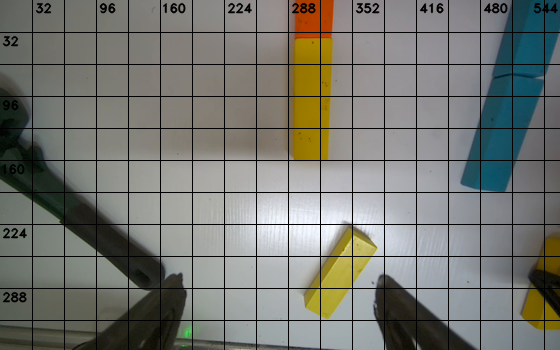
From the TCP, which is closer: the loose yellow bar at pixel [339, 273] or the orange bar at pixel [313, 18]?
loose yellow bar
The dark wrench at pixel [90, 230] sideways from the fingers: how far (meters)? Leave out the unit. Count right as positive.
-0.177
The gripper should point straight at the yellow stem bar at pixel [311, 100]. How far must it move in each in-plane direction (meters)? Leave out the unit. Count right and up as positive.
(+0.026, +0.067)
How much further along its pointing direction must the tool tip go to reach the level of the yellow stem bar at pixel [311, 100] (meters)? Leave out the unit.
0.106
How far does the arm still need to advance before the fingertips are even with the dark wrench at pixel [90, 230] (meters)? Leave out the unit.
0.078
